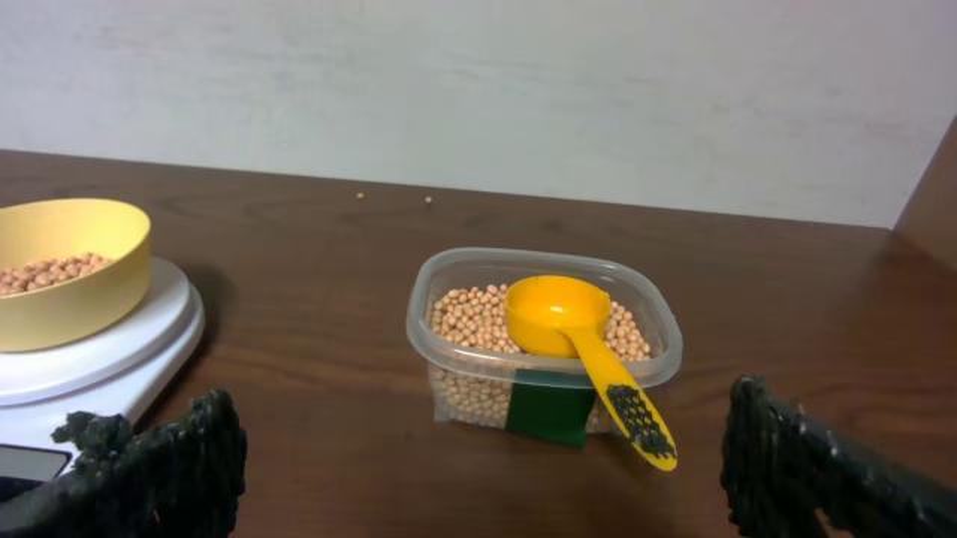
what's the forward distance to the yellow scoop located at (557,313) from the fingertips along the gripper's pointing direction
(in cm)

approx. 19.8 cm

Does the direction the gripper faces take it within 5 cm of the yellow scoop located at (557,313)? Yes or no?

no

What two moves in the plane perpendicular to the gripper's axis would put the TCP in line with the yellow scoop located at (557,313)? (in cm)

right 5.2 cm, down 8.5 cm

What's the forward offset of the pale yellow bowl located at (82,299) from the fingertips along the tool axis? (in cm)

approx. 15.7 cm

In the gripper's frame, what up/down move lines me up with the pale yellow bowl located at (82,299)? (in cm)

down 5.4 cm

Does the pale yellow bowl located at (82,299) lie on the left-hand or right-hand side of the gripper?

left

